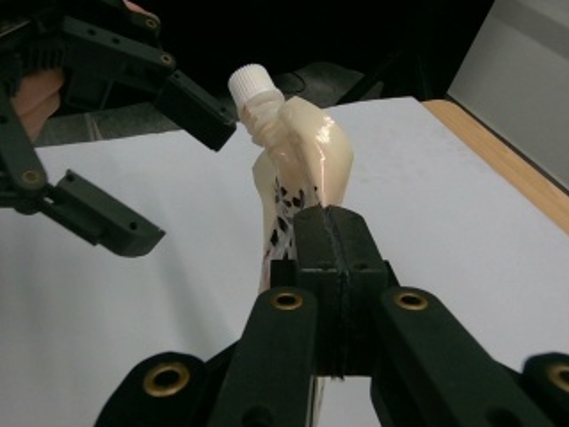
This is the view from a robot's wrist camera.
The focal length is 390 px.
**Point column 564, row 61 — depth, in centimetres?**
about 119.9 centimetres

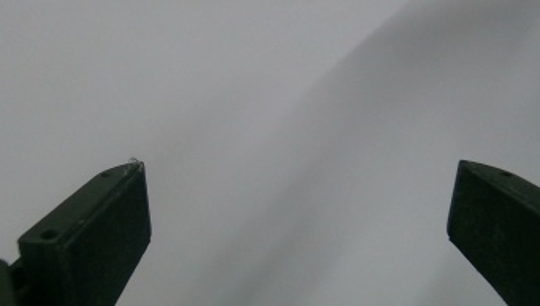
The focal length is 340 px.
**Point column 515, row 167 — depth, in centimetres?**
about 19.3 centimetres

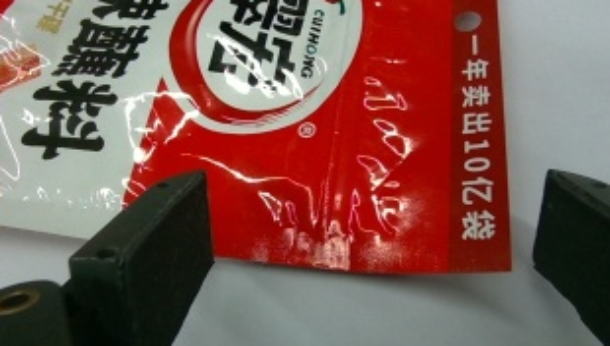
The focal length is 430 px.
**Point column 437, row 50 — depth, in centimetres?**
about 12.6 centimetres

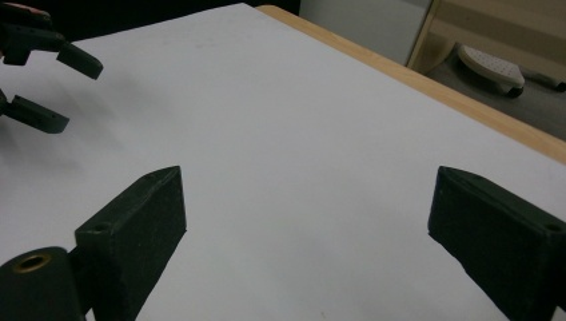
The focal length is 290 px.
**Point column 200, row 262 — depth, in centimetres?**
about 22.5 centimetres

